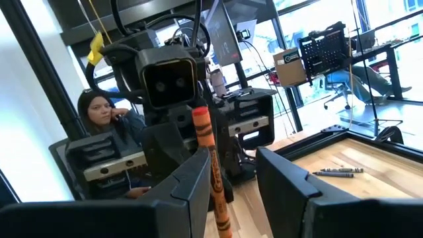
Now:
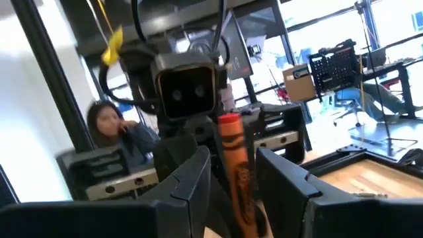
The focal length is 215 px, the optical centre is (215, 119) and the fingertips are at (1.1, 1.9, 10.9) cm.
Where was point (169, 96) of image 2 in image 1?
[153, 88]
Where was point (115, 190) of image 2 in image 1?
[109, 171]
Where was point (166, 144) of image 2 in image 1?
[153, 130]
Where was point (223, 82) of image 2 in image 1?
[203, 74]
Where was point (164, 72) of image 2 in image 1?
[148, 67]
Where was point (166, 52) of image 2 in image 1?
[148, 48]
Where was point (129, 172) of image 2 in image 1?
[120, 155]
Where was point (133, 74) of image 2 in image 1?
[118, 67]
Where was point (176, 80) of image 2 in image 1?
[158, 74]
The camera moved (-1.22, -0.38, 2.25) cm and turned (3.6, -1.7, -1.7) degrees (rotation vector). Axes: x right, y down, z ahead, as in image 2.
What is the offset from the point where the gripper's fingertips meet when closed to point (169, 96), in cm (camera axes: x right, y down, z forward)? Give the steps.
Match in image 1: (153, 88)
Lens distortion: small
Corrected for the turn = (153, 88) rotated by (-3.6, 1.7, 1.7) degrees = (161, 100)
Parallax in x = 161 - 169 = -8 px, too small to triangulate
Depth ≈ 16.9 cm
Right of the camera = (x - centre x) × depth / focal length = (169 - 215) × 16.9 / 215 = -3.6 cm
Down from the camera = (y - centre y) × depth / focal length = (96 - 119) × 16.9 / 215 = -1.8 cm
From the fingertips = (right, down, depth) - fingertips = (-3.6, -1.8, 16.9) - (1.1, 1.9, 10.9) = (-4.7, -3.7, 6.0) cm
Between the fingers? no
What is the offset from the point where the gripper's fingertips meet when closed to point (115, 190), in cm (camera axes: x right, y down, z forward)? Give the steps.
Match in image 1: (109, 171)
Lens distortion: small
Corrected for the turn = (109, 171) rotated by (-3.6, 1.7, 1.7) degrees = (113, 182)
Parallax in y = 182 - 190 = -8 px, too small to triangulate
Depth ≈ 15.1 cm
Right of the camera = (x - centre x) × depth / focal length = (115 - 215) × 15.1 / 215 = -7.0 cm
Down from the camera = (y - centre y) × depth / focal length = (190 - 119) × 15.1 / 215 = 5.0 cm
From the fingertips = (right, down, depth) - fingertips = (-7.0, 5.0, 15.1) - (1.1, 1.9, 10.9) = (-8.1, 3.1, 4.2) cm
Between the fingers? no
